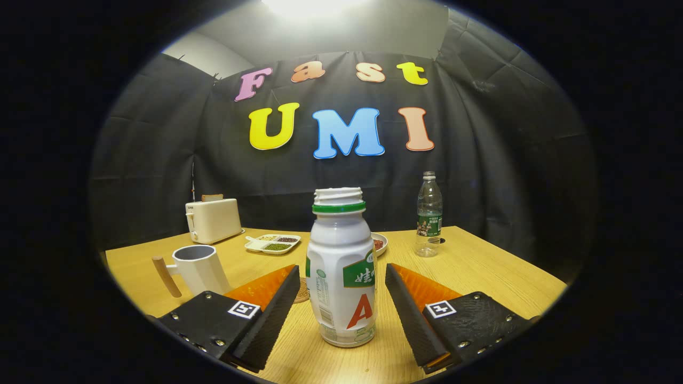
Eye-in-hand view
What's the camera's distance to the point at (227, 160)?
Answer: That's 98.1 centimetres.
What's the depth to the point at (288, 173)?
Answer: Somewhere near 89.9 centimetres.
Say whether the green label at pixel (429, 214) sits closer to the lens than the light wooden table at pixel (480, 272) does. (Y/N)
Answer: N.
Q: distance between the light wooden table at pixel (480, 272) and the green label at pixel (429, 214)?
Answer: About 18.9 centimetres, straight-line.
Give me the depth of the point at (303, 176).
Answer: I'd say 88.5 centimetres.
If you measured straight from the point at (303, 176) to the point at (429, 106) with a ruler, what would you get?
Answer: Looks like 82.5 centimetres.
